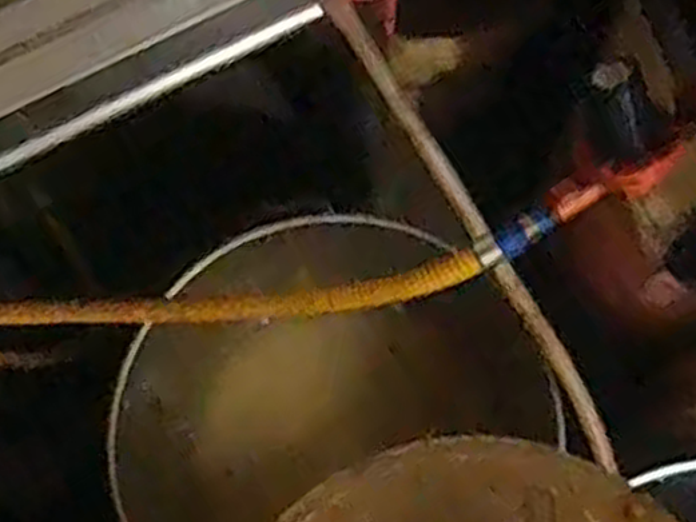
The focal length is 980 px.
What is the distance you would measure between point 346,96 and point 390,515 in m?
0.828

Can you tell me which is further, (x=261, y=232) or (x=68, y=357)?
(x=68, y=357)

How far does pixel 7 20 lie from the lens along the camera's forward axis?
62.9 centimetres

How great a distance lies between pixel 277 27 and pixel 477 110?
324mm

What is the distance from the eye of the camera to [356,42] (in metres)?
0.806

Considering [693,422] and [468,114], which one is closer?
[693,422]

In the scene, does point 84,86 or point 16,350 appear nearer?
point 84,86

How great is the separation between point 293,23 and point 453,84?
303 millimetres

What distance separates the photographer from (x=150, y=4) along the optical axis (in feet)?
2.058

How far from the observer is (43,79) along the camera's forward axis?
2.013 feet

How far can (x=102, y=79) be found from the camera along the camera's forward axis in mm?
629

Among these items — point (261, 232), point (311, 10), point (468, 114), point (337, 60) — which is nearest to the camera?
point (311, 10)

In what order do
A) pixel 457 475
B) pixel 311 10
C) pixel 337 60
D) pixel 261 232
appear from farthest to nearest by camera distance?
1. pixel 337 60
2. pixel 261 232
3. pixel 311 10
4. pixel 457 475

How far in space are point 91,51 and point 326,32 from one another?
29.00 inches

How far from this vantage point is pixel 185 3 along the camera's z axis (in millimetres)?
622

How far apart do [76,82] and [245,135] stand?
29.88 inches

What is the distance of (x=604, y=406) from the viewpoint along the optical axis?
938mm

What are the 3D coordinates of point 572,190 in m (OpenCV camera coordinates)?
(0.145, -0.046, 0.629)

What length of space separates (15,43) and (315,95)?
0.752 m

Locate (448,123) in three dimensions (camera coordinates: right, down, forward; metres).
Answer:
(0.110, -0.151, 1.079)

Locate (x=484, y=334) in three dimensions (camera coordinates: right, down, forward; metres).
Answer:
(0.178, 0.096, 1.274)

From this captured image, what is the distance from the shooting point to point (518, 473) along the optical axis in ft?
1.994

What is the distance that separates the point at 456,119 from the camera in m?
1.074
